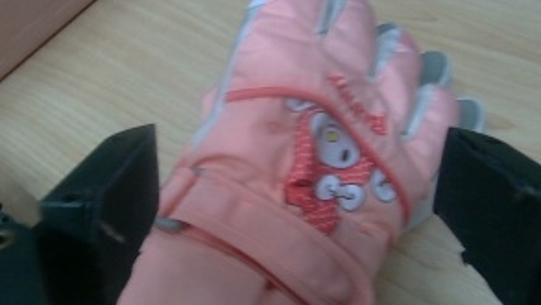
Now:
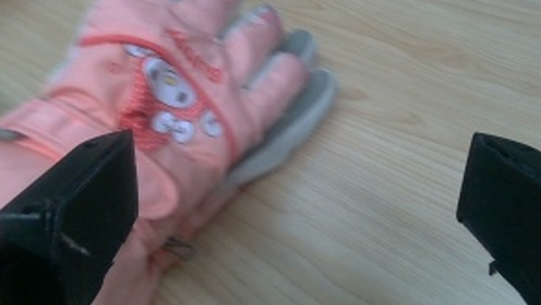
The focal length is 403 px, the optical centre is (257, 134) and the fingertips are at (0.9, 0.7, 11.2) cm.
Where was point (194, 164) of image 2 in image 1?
[371, 239]
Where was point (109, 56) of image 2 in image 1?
[267, 114]
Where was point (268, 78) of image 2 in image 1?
[425, 119]
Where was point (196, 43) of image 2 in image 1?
[355, 87]
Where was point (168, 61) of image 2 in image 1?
[331, 114]
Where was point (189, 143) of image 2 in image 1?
[358, 210]
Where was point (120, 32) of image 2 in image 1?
[278, 83]
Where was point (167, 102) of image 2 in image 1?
[330, 163]
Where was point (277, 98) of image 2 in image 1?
[440, 143]
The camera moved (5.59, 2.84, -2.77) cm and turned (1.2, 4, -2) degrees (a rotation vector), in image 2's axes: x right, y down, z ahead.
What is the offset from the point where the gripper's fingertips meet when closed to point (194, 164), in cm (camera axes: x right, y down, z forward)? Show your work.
In image 1: (371, 239)
Lens distortion: small
Corrected for the turn = (371, 239) rotated by (-1.2, -4, 2) degrees = (338, 250)
Parallax in x = 338 − 194 = 144 px
Pixels from centre = 338 − 257 = 81 px
Depth = (focal length × move right − pixels from centre × move ahead) / parallax = (403 × 5.59 − 81 × (-2.77)) / 144 = (2252.77 − (-224.37)) / 144 = 2477.14 / 144 = 17.2 cm
Right of the camera = (x − centre x) × depth / focal length = (194 − 257) × 17.2 / 403 = -2.7 cm
Down from the camera = (y − centre y) × depth / focal length = (164 − 134) × 17.2 / 403 = 1.3 cm
Offset = (right, down, depth) − fingertips = (-2.7, 1.3, 17.2) − (0.9, 0.7, 11.2) = (-3.6, 0.6, 6.0) cm
Is that point where the fingertips would close? no
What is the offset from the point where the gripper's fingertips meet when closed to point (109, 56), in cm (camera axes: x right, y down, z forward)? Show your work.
In image 1: (267, 114)
Lens distortion: small
Corrected for the turn = (267, 114) rotated by (-1.2, -4, 2) degrees = (239, 122)
Parallax in x = 239 − 109 = 130 px
Pixels from centre = 239 − 257 = -18 px
Depth = (focal length × move right − pixels from centre × move ahead) / parallax = (403 × 5.59 − (-18) × (-2.77)) / 130 = (2252.77 − 49.86) / 130 = 2202.91 / 130 = 16.9 cm
Right of the camera = (x − centre x) × depth / focal length = (109 − 257) × 16.9 / 403 = -6.2 cm
Down from the camera = (y − centre y) × depth / focal length = (56 − 134) × 16.9 / 403 = -3.3 cm
Offset = (right, down, depth) − fingertips = (-6.2, -3.3, 16.9) − (0.9, 0.7, 11.2) = (-7.1, -4.0, 5.7) cm
Is that point where the fingertips would close? no
